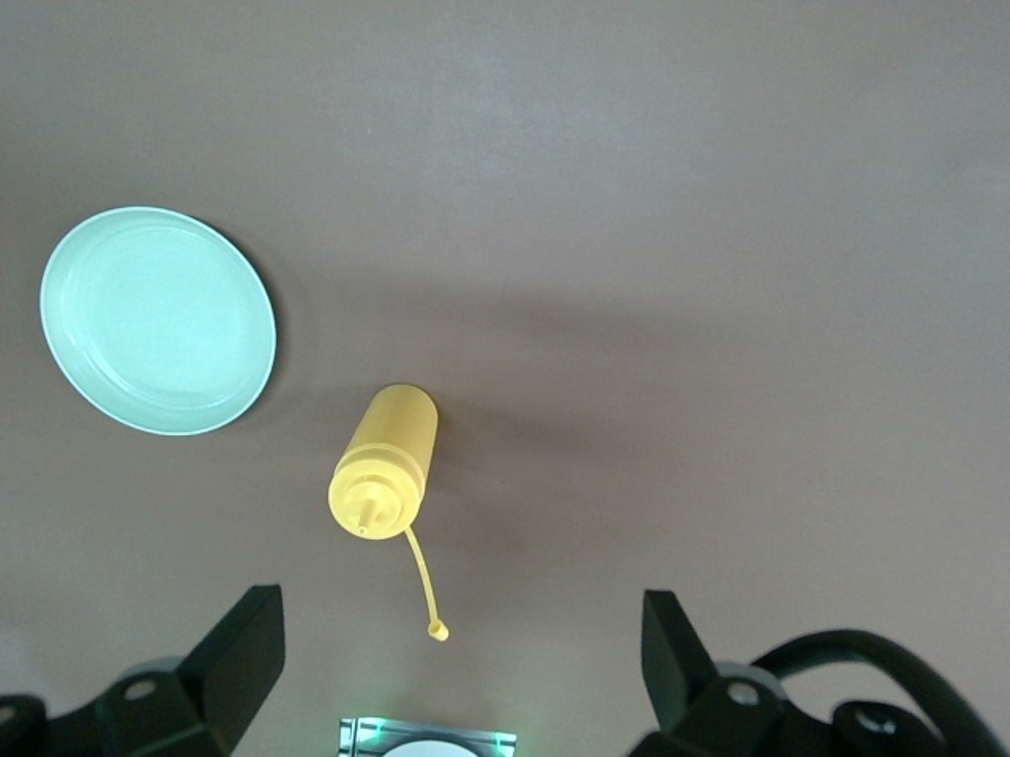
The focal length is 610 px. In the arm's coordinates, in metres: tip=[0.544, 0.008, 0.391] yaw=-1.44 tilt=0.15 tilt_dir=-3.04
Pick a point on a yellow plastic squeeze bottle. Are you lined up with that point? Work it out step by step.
Yellow plastic squeeze bottle: at (381, 477)
Spot straight below the gripper: (494, 330)
Gap right in the picture ≈ -0.072 m
Gap up in the picture ≈ -0.067 m
Picture right, in the arm's axes = (cos(yaw), sin(yaw)) = (cos(-1.44), sin(-1.44)) = (0.130, -0.991)
Picture up, in the arm's axes = (-sin(yaw), cos(yaw)) = (0.991, 0.130)
Move = gap right × picture right + gap up × picture up = -0.072 × (0.130, -0.991) + (-0.067) × (0.991, 0.130) = (-0.076, 0.063) m
New position = tip + move = (0.544, 0.008) + (-0.076, 0.063) = (0.468, 0.071) m
Distance to move = √((-0.076)² + 0.063²) = 0.099 m
Lined up (within 0.02 m)? 0.099 ≥ 0.02, so no
